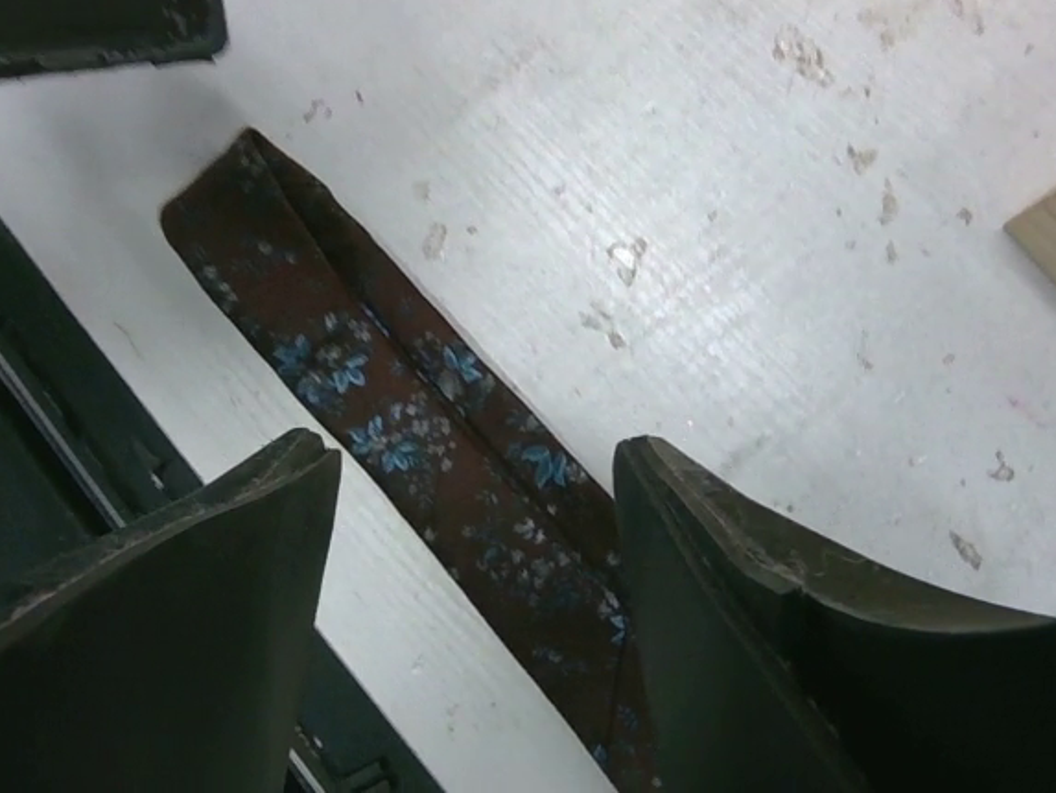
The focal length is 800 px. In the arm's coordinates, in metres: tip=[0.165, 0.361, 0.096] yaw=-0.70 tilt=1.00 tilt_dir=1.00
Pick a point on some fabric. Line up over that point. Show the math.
Fabric: at (474, 471)
Where the gripper would land: (535, 446)
Offset right in the picture ~ -0.018 m
Offset up in the picture ~ -0.007 m
Picture right, in the arm's axes = (cos(yaw), sin(yaw)) = (cos(-0.70), sin(-0.70)) = (0.765, -0.644)
Picture up, in the arm's axes = (-sin(yaw), cos(yaw)) = (0.644, 0.765)
Move = offset right * picture right + offset up * picture up = -0.018 * (0.765, -0.644) + (-0.007) * (0.644, 0.765) = (-0.018, 0.006) m
Target = tip + move = (0.165, 0.361) + (-0.018, 0.006) = (0.147, 0.367) m
Distance to move = sqrt((-0.018)**2 + 0.006**2) = 0.019 m
Lined up to begin with (within 0.02 m)? 0.019 < 0.02, so yes
